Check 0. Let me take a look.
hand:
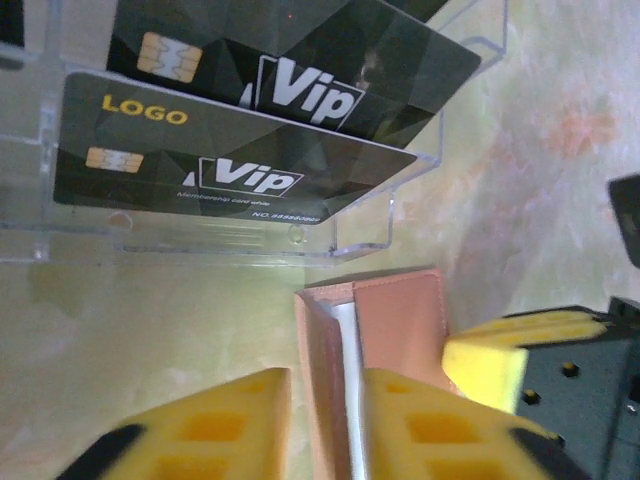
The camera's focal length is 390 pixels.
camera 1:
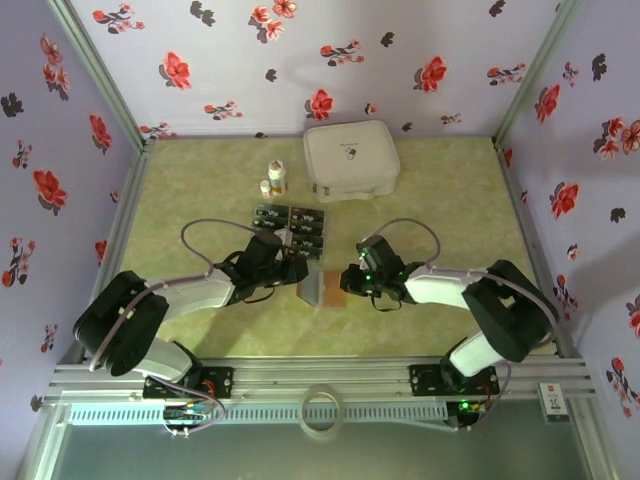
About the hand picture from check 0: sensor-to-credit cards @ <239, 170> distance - 0.103 m
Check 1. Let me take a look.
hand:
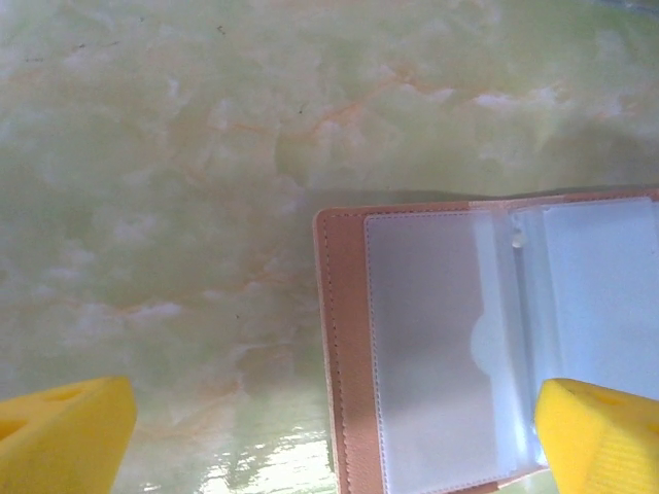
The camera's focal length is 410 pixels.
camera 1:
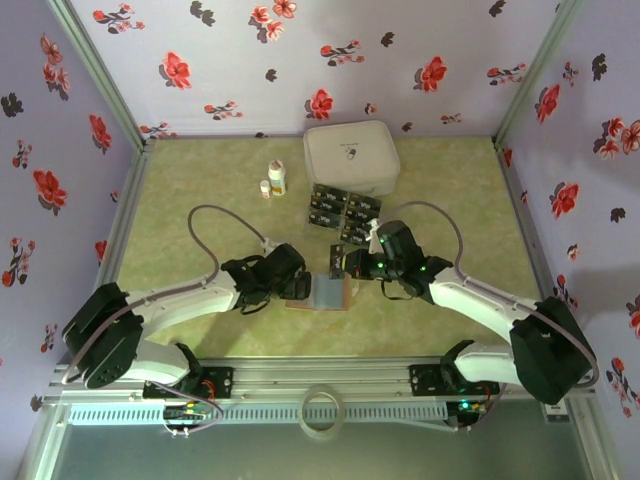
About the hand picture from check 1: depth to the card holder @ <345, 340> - 0.150 m
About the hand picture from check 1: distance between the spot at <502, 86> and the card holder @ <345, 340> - 0.120 m
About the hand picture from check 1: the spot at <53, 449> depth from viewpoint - 0.069 m
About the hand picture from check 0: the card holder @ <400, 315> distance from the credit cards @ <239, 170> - 0.103 m
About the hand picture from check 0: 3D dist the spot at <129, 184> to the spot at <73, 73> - 0.038 m
